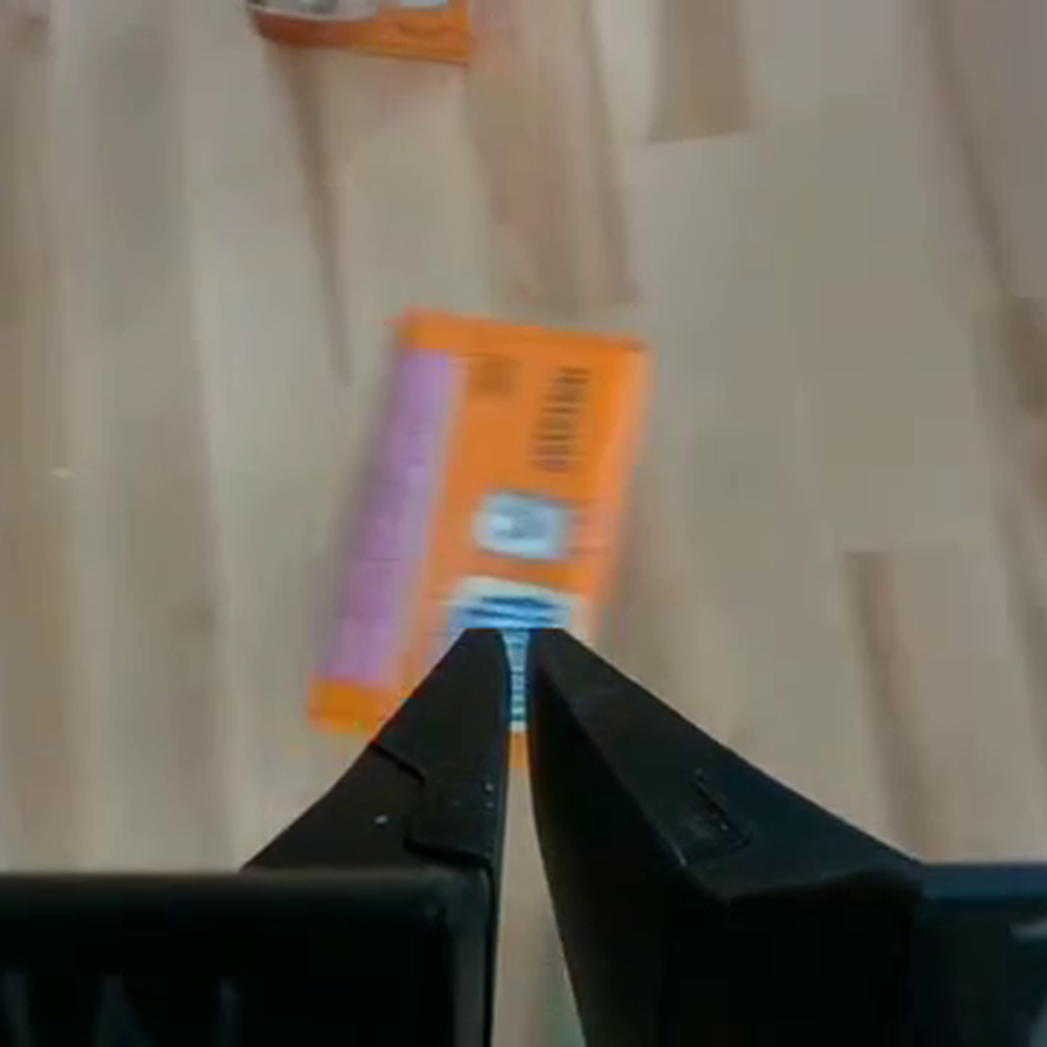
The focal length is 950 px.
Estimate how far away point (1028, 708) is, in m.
0.248
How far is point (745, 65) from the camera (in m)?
0.286
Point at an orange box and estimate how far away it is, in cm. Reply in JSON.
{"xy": [495, 490], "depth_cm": 14.9}
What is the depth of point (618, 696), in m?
0.085
